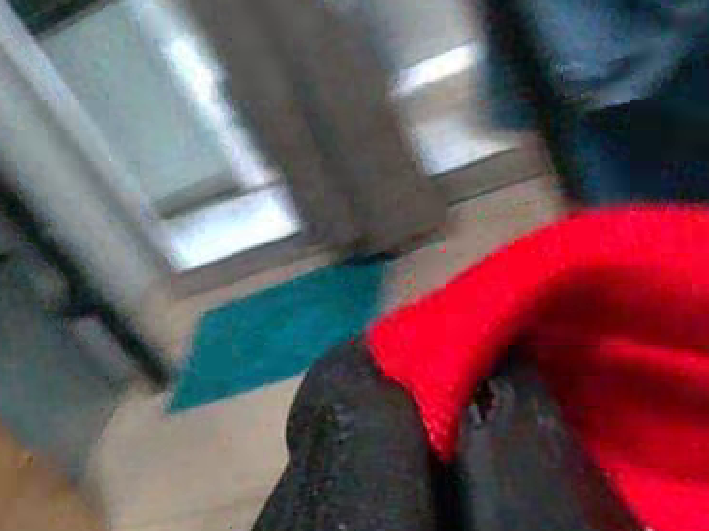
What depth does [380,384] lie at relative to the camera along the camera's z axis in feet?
0.24

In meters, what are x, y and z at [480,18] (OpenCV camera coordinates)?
(0.093, -0.181, 0.586)

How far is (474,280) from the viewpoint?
0.08m

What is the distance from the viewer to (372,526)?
59 millimetres

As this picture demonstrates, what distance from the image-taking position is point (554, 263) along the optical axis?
0.251 feet

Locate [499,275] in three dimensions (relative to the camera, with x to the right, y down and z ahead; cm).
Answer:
(1.4, 0.1, 7.7)

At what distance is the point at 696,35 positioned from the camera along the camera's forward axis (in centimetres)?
47.4

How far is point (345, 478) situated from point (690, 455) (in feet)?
0.15

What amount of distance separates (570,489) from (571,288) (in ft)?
0.08

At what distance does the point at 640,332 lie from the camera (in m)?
0.08

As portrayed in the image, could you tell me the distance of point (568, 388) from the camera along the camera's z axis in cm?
8.5

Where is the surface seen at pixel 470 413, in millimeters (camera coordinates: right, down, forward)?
(10, 13, 70)

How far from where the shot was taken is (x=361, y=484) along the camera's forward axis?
62 mm

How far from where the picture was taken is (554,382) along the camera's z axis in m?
0.08
